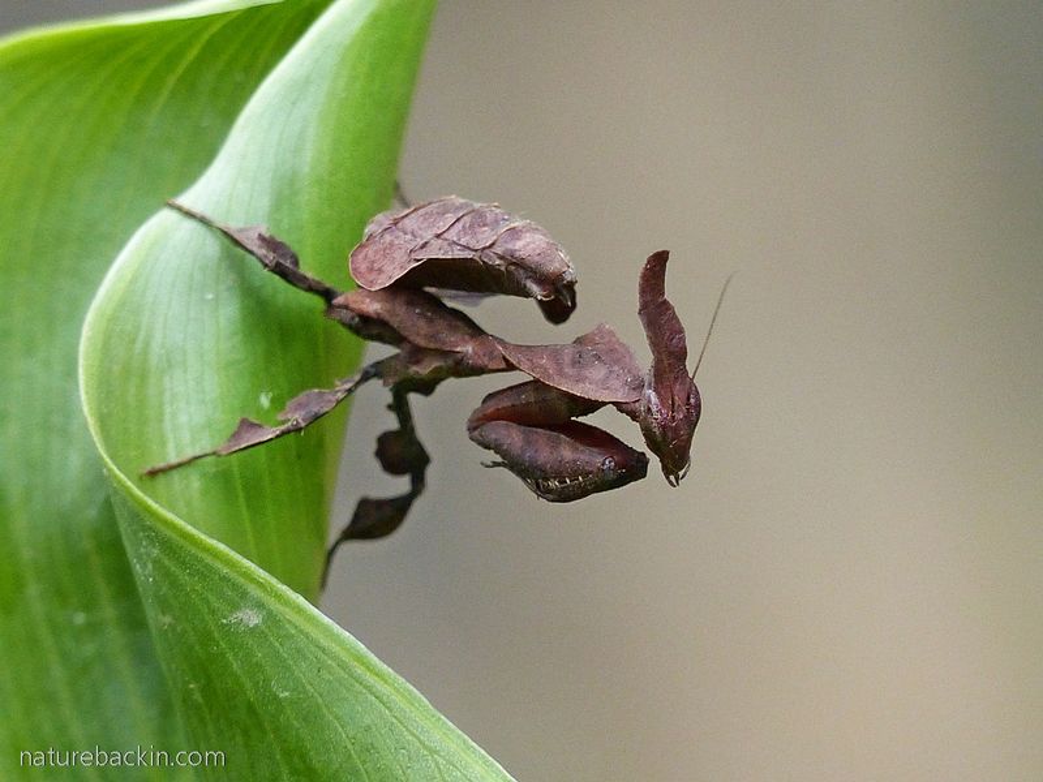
Give your best guess for how wide the dead leaf mantis seen at <467, 348> is. Give it in m. No need to be exact. Answer: About 0.02 metres.
Report the longest visible dimension of the dead leaf mantis seen at <467, 348>. Give it in m. No need to be exact. Answer: Around 0.04 metres long.
